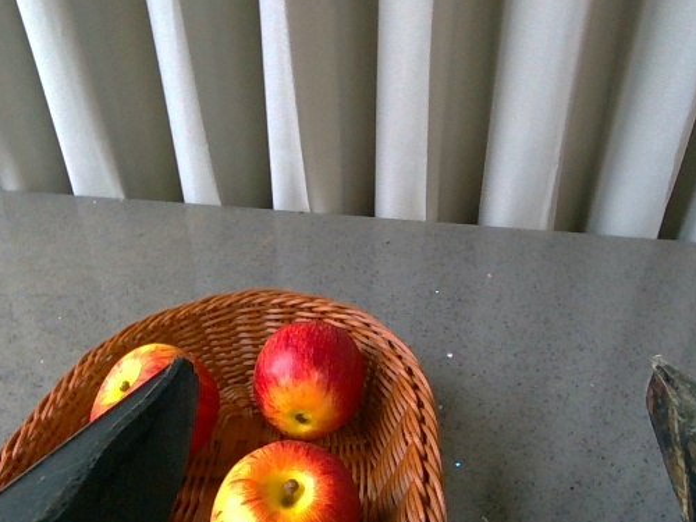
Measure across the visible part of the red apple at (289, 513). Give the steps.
Real size ≈ 7.0 cm
Endpoints: (212, 513), (359, 513)
Size in pixels = 359 - 212 = 147 px
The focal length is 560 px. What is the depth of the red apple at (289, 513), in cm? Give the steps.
Depth = focal length * real size / size in pixels = 560 * 7.0 / 147 = 26.7 cm
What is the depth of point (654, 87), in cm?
56.5
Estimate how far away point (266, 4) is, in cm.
54.0
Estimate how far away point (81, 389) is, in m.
0.350
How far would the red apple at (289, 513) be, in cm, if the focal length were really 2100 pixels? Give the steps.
Depth = focal length * real size / size in pixels = 2100 * 7.0 / 147 = 100.0 cm
